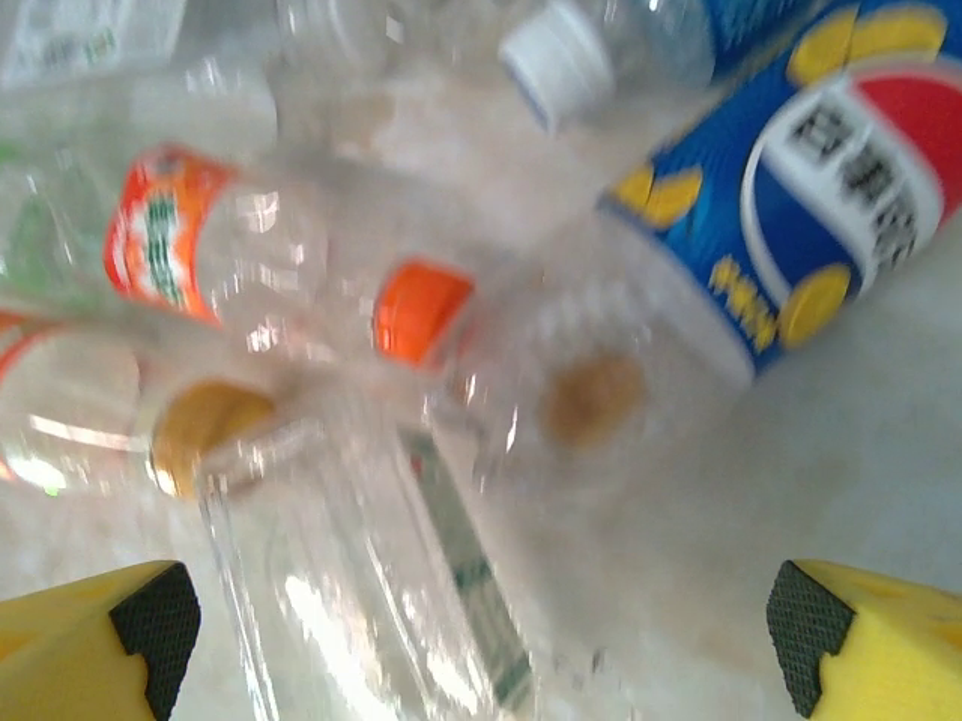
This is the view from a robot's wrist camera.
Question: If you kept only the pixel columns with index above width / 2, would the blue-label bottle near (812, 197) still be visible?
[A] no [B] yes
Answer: [B] yes

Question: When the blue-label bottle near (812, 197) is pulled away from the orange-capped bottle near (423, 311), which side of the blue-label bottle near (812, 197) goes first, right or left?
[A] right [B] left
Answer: [A] right

